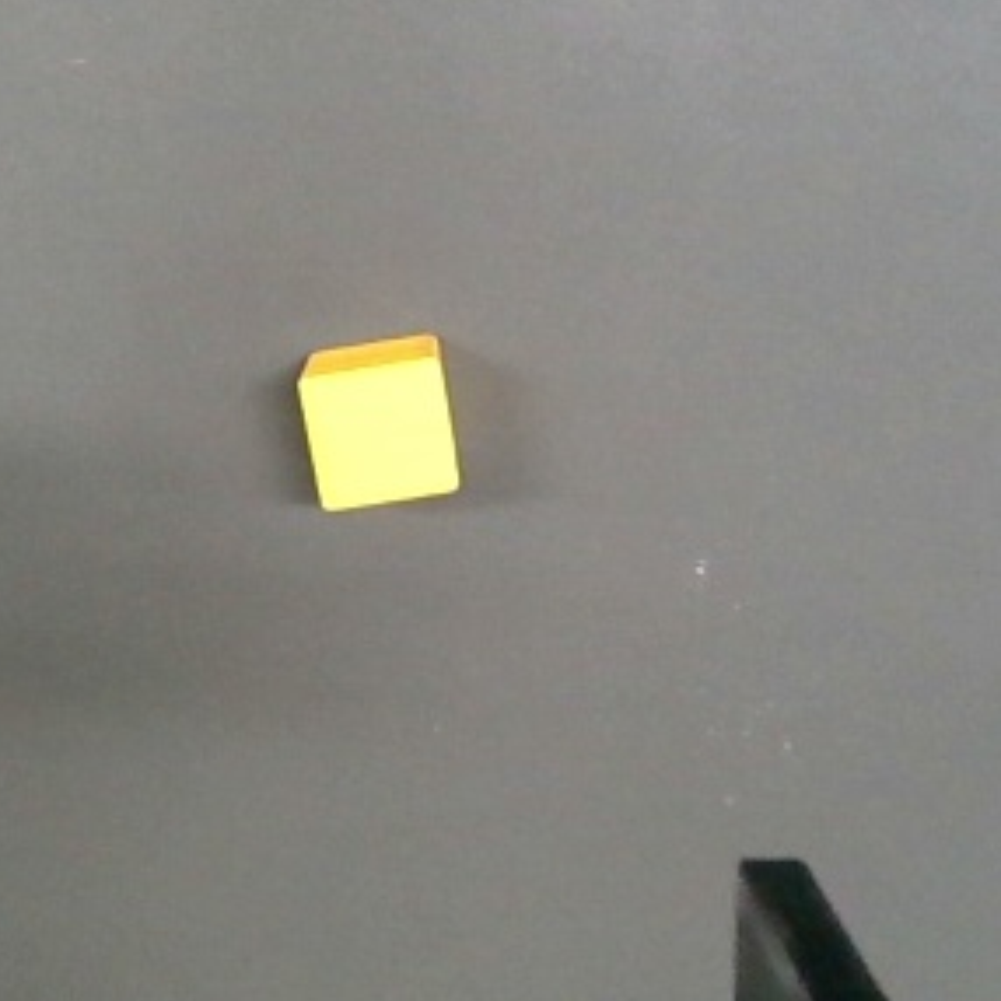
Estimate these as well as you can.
If I'm looking through this camera, how far away is the block?
Answer: 47.9 cm
10 cm wide hole, the block pass or not
Answer: yes
